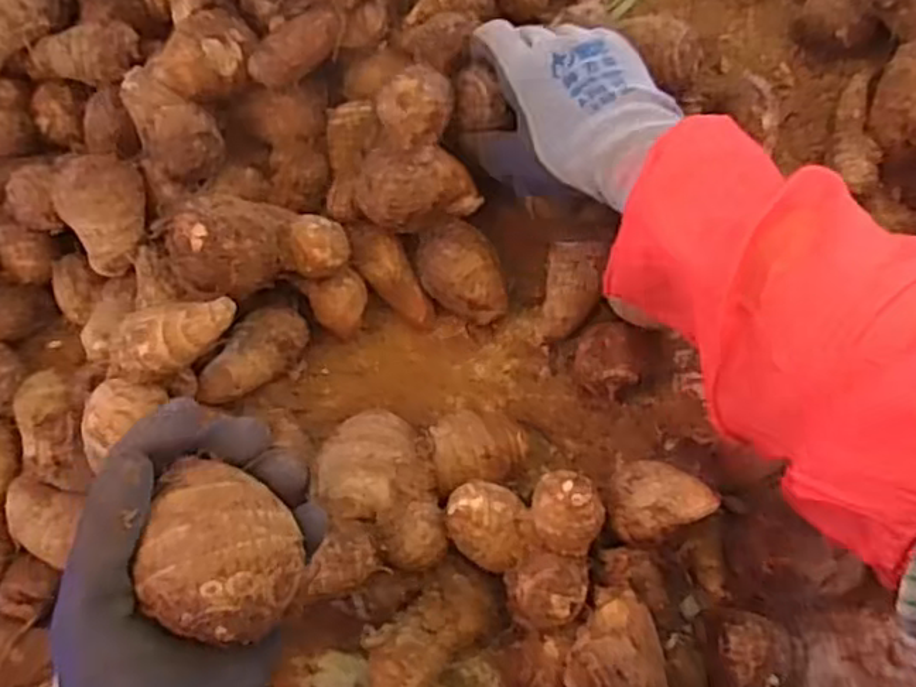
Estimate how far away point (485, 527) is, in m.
0.41
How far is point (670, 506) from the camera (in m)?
0.39
